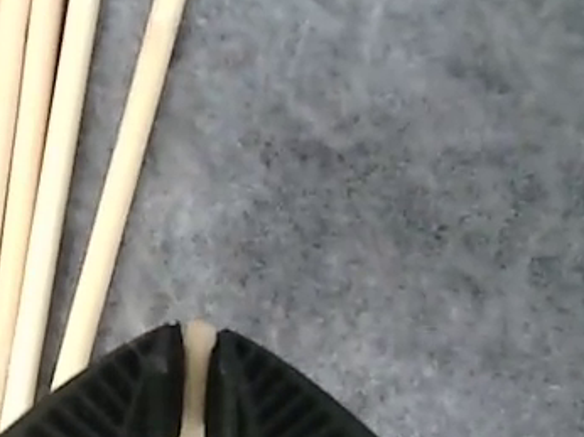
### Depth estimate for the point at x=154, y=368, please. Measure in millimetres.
115 millimetres

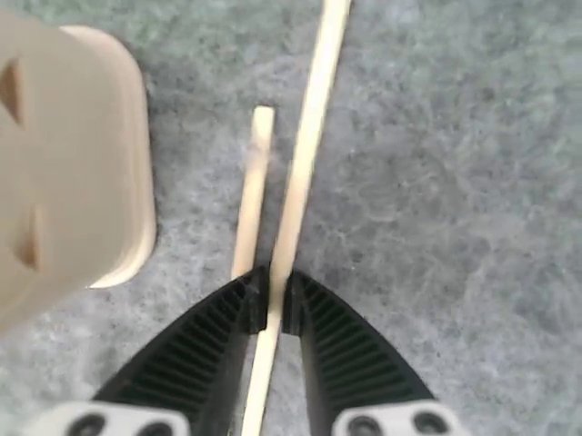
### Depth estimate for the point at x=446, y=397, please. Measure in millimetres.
125 millimetres

